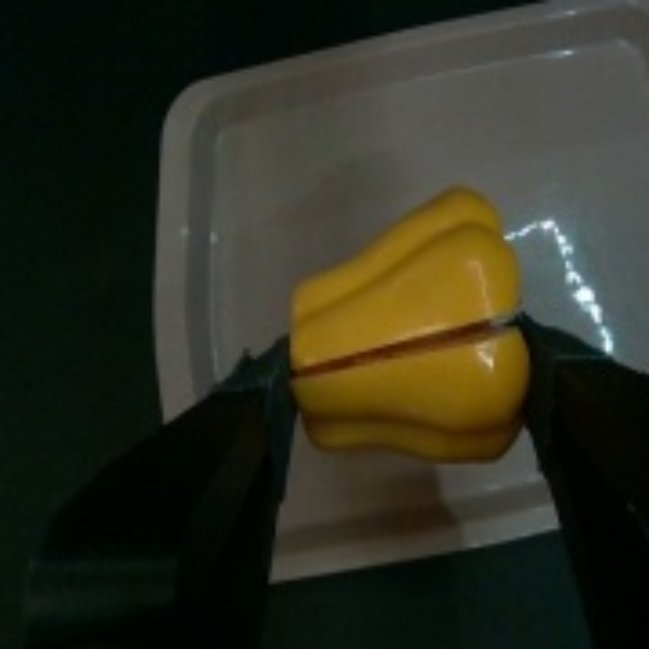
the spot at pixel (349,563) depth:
19.7 centimetres.
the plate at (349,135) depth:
23.4 centimetres.
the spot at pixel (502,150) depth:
22.4 centimetres.
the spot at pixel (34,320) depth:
23.6 centimetres.
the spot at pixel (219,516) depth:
8.9 centimetres.
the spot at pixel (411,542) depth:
19.6 centimetres.
